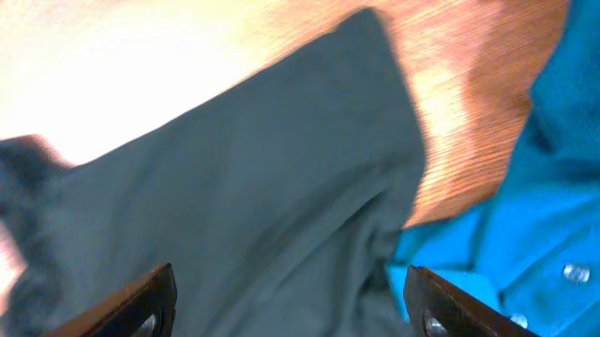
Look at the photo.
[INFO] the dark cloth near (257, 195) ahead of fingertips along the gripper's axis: 17.8 cm
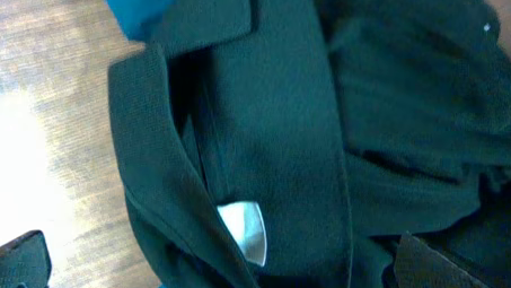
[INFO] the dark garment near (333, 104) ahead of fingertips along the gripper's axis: 7.5 cm
